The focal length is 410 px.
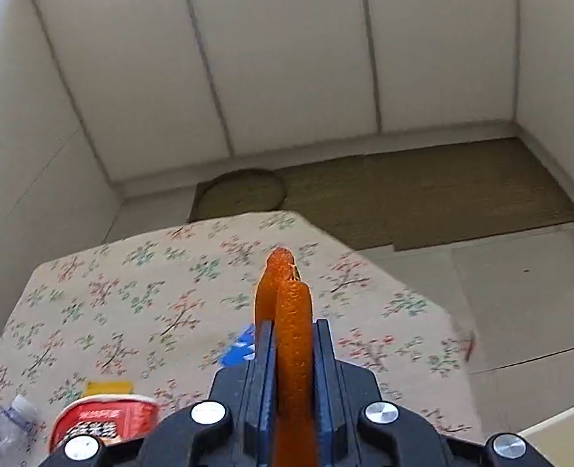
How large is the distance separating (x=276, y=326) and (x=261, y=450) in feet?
0.135

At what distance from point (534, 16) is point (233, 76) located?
759mm

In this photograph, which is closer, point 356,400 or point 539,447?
point 356,400

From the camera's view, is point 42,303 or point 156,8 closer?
point 42,303

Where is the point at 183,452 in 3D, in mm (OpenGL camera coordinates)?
(-19, -39, -65)

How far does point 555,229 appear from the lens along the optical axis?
785 mm

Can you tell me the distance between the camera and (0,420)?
1.115ft

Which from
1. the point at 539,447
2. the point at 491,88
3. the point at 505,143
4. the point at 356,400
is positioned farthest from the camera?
the point at 505,143

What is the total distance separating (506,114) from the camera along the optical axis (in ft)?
3.276

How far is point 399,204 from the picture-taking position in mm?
957

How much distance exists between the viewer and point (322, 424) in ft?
0.252

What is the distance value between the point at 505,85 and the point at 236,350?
3.259ft

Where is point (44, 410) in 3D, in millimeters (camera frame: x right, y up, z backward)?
(-286, -208, -390)

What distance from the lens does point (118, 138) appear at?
3.474 ft

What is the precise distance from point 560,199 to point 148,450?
1060 mm

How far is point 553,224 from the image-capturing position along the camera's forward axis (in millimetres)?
795

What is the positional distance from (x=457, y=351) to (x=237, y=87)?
0.824 m

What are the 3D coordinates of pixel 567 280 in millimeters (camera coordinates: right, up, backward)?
(561, -94, -681)

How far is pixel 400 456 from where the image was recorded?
0.064 metres

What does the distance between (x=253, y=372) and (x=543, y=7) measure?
3.282 feet

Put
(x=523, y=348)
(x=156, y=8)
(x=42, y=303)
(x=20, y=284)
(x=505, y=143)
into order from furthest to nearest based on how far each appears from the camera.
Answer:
(x=505, y=143)
(x=156, y=8)
(x=20, y=284)
(x=523, y=348)
(x=42, y=303)

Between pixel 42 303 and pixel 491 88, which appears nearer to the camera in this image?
pixel 42 303

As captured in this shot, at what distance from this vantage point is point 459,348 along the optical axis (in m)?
0.377
